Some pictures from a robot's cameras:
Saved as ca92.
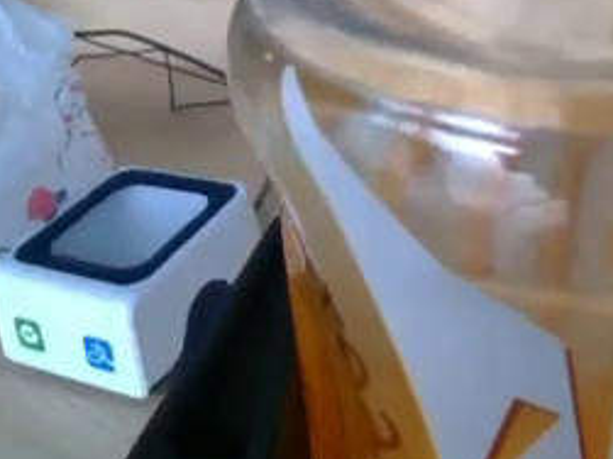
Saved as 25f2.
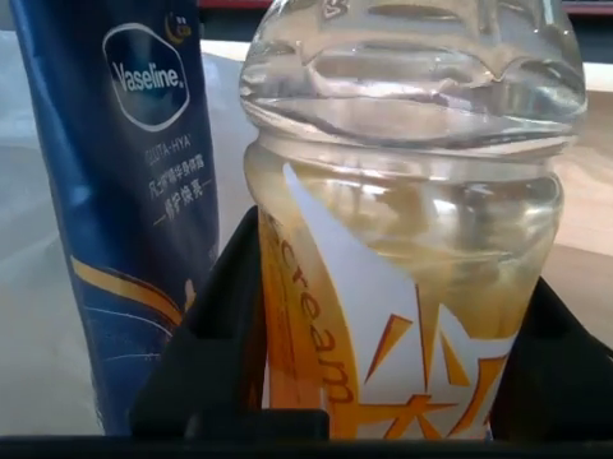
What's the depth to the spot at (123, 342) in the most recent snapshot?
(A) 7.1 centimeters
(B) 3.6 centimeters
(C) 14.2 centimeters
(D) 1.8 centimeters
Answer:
(C)
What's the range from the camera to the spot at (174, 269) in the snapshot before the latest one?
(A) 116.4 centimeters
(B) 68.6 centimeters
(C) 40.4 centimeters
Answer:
(C)
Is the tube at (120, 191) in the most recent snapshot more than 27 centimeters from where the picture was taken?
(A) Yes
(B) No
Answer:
(B)
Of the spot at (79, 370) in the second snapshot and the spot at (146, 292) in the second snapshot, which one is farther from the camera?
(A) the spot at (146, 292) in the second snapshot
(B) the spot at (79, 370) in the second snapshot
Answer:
(B)
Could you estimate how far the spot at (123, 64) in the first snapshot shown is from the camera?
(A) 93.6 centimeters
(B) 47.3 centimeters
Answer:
(A)
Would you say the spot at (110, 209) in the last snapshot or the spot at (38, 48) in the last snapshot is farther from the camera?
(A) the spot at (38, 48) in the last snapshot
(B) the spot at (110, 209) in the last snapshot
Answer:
(B)
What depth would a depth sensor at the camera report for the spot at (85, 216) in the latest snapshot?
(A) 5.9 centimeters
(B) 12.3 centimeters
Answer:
(B)
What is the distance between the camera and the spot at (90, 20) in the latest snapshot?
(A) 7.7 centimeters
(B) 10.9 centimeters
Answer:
(B)
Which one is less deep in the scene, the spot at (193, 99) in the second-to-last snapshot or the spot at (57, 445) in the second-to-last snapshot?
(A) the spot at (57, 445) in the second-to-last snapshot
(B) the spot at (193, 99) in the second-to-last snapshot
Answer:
(A)
